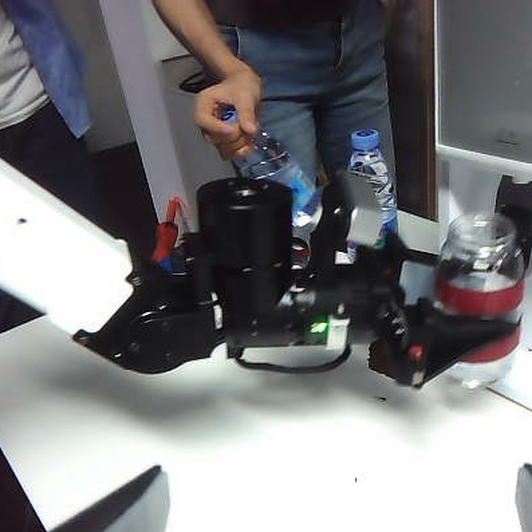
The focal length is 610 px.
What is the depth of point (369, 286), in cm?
41.5
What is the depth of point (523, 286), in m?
0.42
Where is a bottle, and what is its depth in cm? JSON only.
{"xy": [481, 267], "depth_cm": 41.0}
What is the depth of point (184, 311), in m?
0.39
